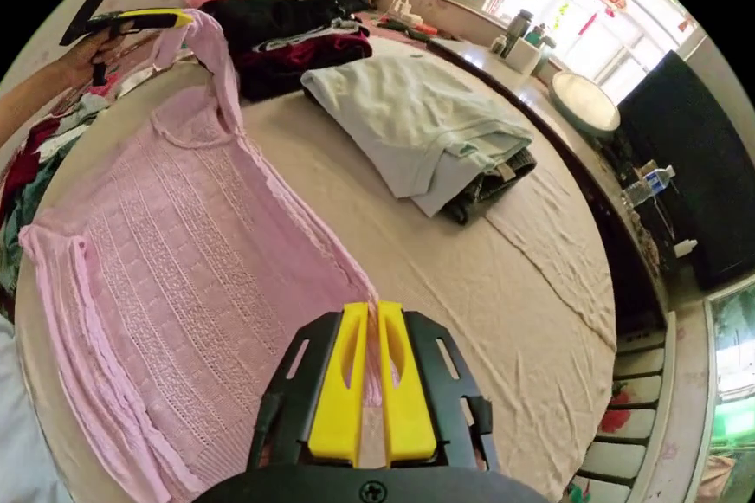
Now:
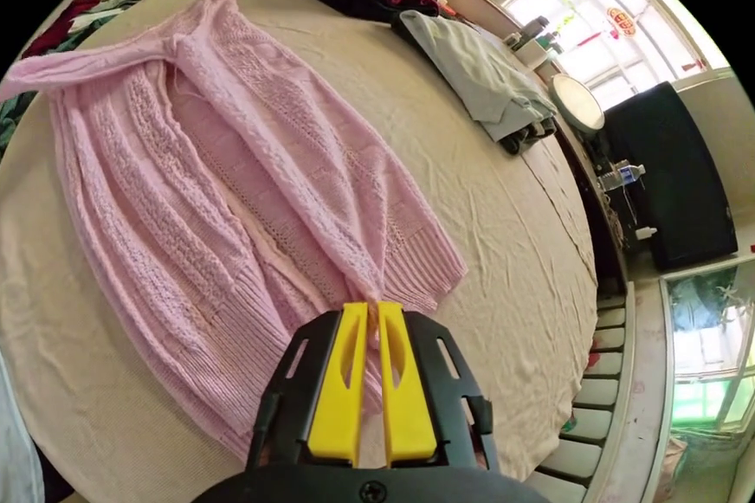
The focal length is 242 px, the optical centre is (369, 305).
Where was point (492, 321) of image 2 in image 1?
hidden
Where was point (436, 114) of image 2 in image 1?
[329, 218]
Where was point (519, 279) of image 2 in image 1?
hidden
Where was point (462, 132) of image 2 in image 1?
[369, 227]
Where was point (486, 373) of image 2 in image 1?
out of view
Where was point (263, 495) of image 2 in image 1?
on the gripper
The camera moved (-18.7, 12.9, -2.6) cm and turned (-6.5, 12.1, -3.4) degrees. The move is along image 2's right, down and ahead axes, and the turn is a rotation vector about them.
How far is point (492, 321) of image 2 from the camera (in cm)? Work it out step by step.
In image 1: hidden, so can't triangulate
Depth by eye ≈ 25.2 cm
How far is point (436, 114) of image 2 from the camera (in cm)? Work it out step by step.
In image 1: (329, 218)
Lens distortion: too large to triangulate
Depth by eye ≈ 26.7 cm
